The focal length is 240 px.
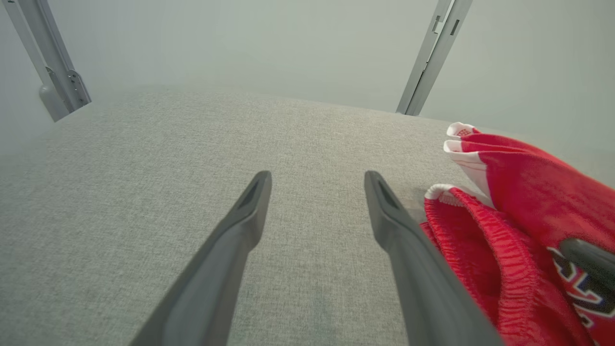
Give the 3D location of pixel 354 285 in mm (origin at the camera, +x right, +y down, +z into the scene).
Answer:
(33, 84, 163)

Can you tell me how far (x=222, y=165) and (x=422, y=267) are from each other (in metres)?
0.208

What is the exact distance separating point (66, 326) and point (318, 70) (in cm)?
64.2

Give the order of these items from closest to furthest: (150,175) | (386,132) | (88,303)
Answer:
(88,303) < (150,175) < (386,132)

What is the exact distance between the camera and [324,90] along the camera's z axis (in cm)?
66.8

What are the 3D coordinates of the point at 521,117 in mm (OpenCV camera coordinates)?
(635, -145, 676)

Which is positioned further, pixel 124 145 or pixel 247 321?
pixel 124 145

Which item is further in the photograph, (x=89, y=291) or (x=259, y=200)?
(x=89, y=291)

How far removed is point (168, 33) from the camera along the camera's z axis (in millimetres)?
585

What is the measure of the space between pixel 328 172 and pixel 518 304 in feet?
0.553

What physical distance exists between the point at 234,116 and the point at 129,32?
1.744 feet

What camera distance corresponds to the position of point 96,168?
0.706 ft

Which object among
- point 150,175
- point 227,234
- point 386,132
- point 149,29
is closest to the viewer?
point 227,234

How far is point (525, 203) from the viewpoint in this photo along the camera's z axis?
0.426 feet

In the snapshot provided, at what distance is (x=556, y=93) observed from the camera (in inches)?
24.35

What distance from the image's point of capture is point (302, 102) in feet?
1.237

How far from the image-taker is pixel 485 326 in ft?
0.163

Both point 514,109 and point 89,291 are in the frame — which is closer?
point 89,291

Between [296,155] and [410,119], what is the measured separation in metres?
0.233

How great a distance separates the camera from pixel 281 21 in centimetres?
56.3

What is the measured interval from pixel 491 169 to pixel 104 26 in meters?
0.855

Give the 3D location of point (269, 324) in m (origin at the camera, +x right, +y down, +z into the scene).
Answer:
(-0.023, 0.097, 0.141)

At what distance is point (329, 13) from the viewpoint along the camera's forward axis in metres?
0.549
